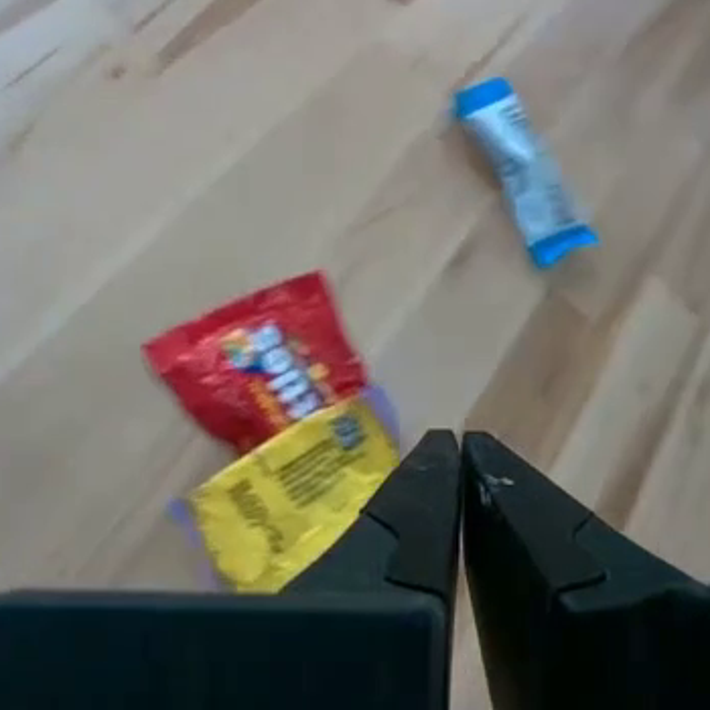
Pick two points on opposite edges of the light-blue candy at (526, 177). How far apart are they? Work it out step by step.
Real span ≈ 9.1 cm
Edges: (476, 83), (568, 255)
Span in pixels = √((568 - 476)² + (255 - 83)²) = 195 px
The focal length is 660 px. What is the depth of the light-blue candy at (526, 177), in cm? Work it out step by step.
Depth = focal length · real span / span in pixels = 660 · 9.1 / 195 = 30.8 cm
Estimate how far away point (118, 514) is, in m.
0.21
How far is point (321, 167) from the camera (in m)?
0.27
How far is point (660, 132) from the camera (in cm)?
36.7
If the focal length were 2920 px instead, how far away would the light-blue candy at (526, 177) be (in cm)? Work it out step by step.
Depth = focal length · real span / span in pixels = 2920 · 9.1 / 195 = 136.3 cm
